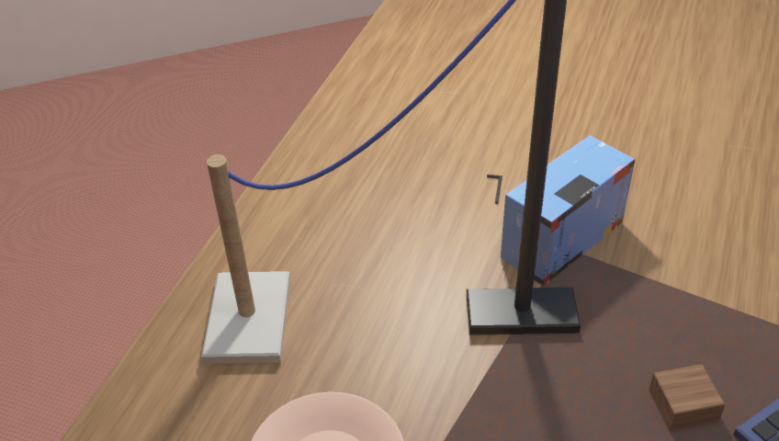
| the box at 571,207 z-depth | 93.1 cm. |
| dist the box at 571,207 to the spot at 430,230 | 18.7 cm. |
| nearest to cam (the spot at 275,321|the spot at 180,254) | The spot at 275,321. |
